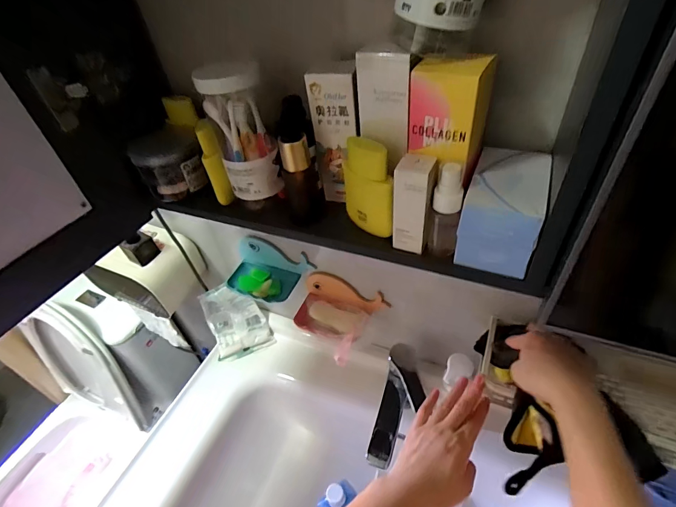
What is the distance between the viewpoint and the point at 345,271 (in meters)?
0.69

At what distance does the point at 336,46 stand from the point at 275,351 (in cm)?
58.3

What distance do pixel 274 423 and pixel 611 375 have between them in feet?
1.89

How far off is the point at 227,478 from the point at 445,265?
57.8 cm

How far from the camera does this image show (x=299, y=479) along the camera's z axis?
2.373 ft

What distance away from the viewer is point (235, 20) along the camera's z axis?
504mm

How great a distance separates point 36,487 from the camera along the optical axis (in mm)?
1178

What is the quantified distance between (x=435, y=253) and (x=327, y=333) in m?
0.31

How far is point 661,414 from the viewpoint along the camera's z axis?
0.44 m

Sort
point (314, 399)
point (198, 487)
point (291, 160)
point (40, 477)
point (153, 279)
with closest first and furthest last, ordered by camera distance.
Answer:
point (291, 160), point (198, 487), point (153, 279), point (314, 399), point (40, 477)

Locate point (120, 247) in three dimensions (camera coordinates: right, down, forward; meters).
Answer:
(-0.383, -0.010, 0.644)

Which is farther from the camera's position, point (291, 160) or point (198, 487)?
point (198, 487)

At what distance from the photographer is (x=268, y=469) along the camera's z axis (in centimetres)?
70.3

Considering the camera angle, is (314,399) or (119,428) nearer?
(314,399)

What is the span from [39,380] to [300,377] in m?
0.97

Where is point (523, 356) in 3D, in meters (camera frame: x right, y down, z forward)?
(0.213, 0.118, 0.418)

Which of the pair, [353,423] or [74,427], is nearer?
[353,423]

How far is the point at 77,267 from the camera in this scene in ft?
1.39

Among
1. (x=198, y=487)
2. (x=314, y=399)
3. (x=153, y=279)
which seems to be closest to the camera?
(x=198, y=487)

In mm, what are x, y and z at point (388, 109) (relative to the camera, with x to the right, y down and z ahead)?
(44, -126, 321)

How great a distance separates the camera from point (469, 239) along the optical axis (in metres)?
0.31

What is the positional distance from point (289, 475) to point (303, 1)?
82.9 cm

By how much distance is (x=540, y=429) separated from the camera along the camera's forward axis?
1.327 ft
